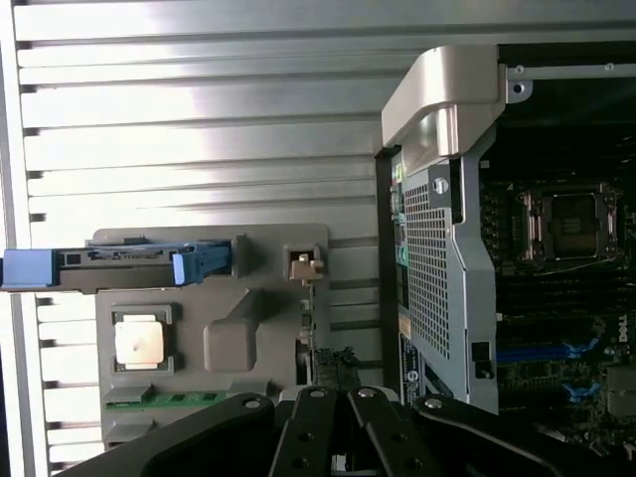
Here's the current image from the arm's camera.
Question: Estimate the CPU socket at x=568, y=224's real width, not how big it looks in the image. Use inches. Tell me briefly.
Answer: A gripper closing on the CPU socket at x=568, y=224 needs an opening of about 3.4 in.

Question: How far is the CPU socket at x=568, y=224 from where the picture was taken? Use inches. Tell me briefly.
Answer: The CPU socket at x=568, y=224 appears at a camera distance of 14.1 in.

